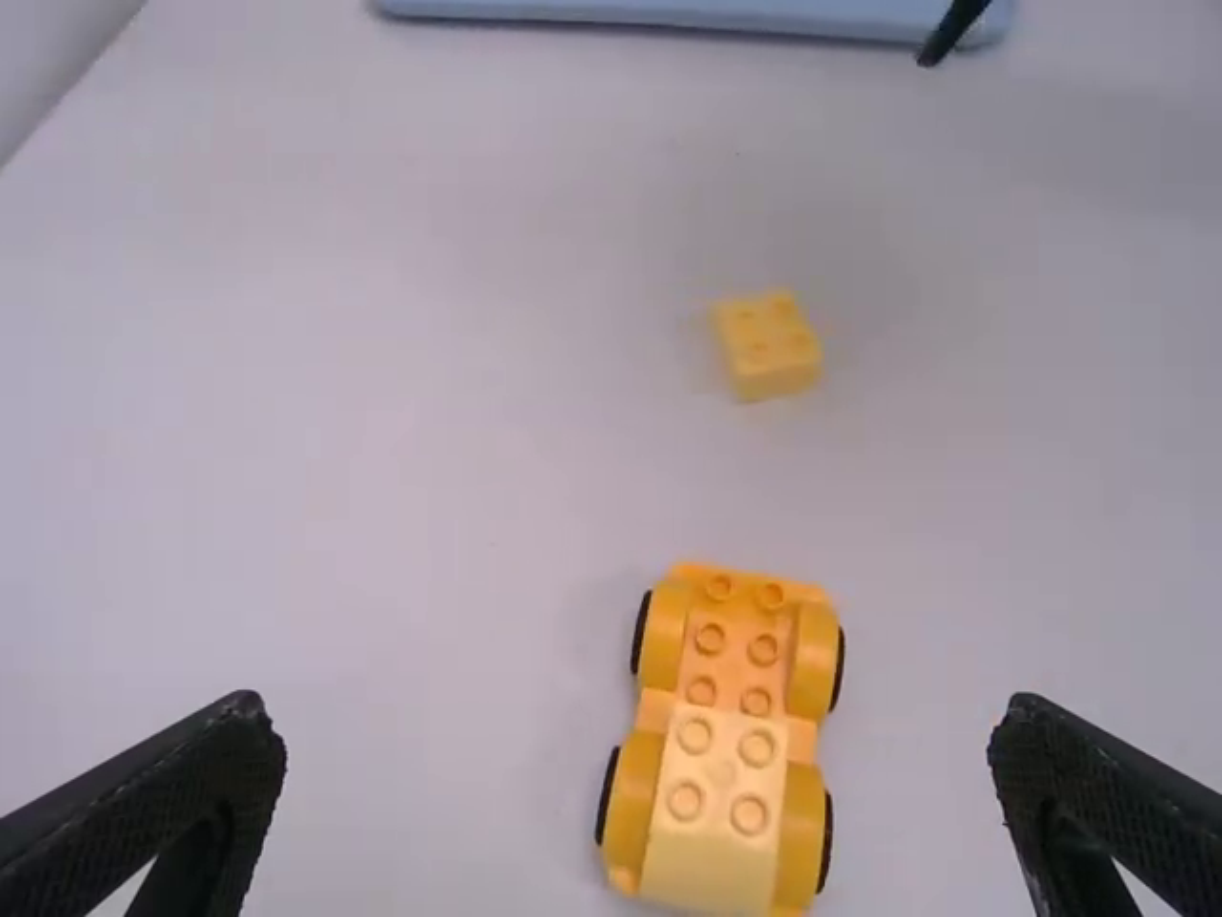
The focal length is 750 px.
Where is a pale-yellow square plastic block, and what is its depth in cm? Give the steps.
Location: (770, 342)
Edges: (759, 297), (779, 394)
Size in pixels = √((779 − 759)² + (394 − 297)²) = 99 px
Actual size ≈ 4.0 cm
Distance = focal length × actual size / size in pixels = 750 × 4.0 / 99 = 30.3 cm
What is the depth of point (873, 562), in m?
0.256
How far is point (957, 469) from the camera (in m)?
0.273
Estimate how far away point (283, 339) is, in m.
0.316
